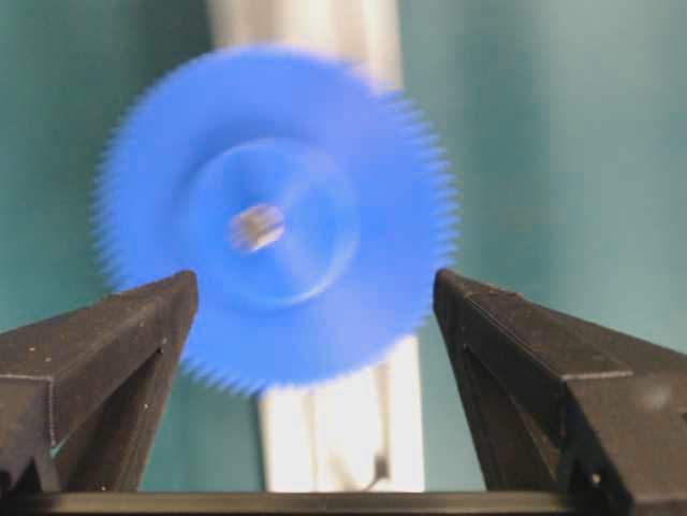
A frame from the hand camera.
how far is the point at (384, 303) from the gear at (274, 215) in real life 1.5 inches
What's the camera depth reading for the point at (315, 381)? 7.3 inches
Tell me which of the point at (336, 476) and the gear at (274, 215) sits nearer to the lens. the gear at (274, 215)
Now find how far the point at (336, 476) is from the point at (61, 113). 6.4 inches
